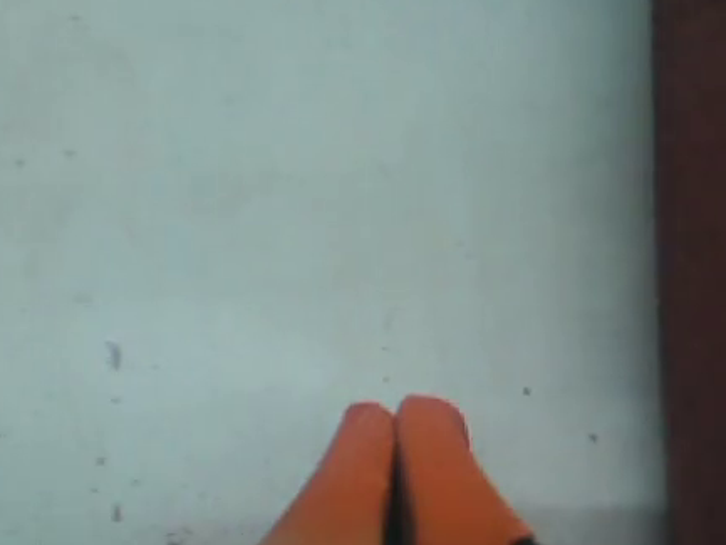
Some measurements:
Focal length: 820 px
(1) What's the z-distance of the surface at (453,510) from the camera, in inches? Use a full sentence.
Solution: Relative to the camera, the surface at (453,510) sits at a depth of 3.4 inches.
(2) Camera-to-surface at (572,151) range, in inches? Use a full sentence.
Solution: Measured from the camera, the surface at (572,151) is 5.7 inches away.
(3) Camera-to-surface at (666,218) range, in inches? Tell me briefly.
Solution: The surface at (666,218) sits 5.4 inches from the camera.
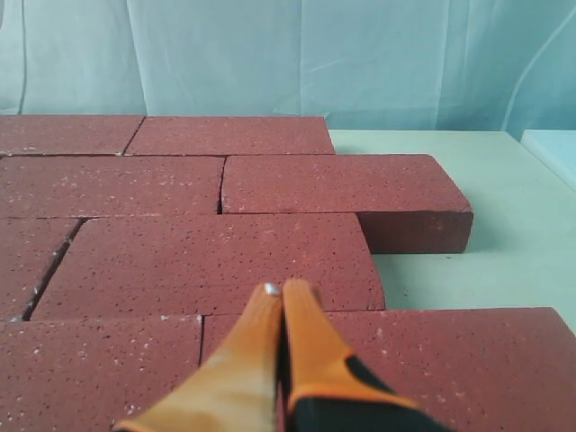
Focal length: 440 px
(4) What's the z-distance of the surface at (168,370) from the camera, in inches? Use a full sentence.
Solution: Relative to the camera, the surface at (168,370) sits at a depth of 10.0 inches.
(5) Camera-to-surface at (428,349) range, in inches? Use a full sentence.
Solution: Measured from the camera, the surface at (428,349) is 10.8 inches away.
(6) Camera-to-surface at (429,247) range, in inches? Tell me briefly.
Solution: The surface at (429,247) sits 16.9 inches from the camera.
